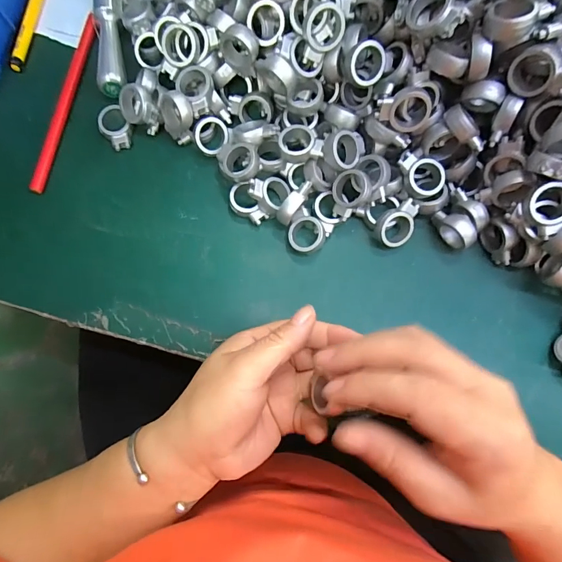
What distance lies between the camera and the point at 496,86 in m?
0.26

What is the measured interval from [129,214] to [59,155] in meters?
0.07

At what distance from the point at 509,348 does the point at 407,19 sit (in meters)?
0.23

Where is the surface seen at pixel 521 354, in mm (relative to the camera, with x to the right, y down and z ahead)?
(168, 53, 285)

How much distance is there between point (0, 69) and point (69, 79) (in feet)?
0.20

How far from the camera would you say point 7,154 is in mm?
288

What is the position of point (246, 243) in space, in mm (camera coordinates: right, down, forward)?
(-28, -28, 290)

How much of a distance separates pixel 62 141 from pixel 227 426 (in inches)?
9.99

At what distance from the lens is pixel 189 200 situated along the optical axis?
295mm

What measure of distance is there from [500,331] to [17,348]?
3.618 feet

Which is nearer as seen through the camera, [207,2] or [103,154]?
[207,2]

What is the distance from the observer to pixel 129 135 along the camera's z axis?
0.29 m

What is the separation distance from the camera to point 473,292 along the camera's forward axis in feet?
0.96

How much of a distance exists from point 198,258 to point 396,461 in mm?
188

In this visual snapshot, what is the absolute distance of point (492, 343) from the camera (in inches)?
11.21

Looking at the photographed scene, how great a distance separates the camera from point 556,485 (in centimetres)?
19.8

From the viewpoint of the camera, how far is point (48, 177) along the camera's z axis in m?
0.28

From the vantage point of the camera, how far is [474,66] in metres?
0.26

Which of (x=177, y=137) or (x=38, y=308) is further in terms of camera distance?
(x=177, y=137)

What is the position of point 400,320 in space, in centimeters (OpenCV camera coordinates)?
(8.4, 3.0, 28.1)

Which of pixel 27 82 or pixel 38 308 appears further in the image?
pixel 27 82
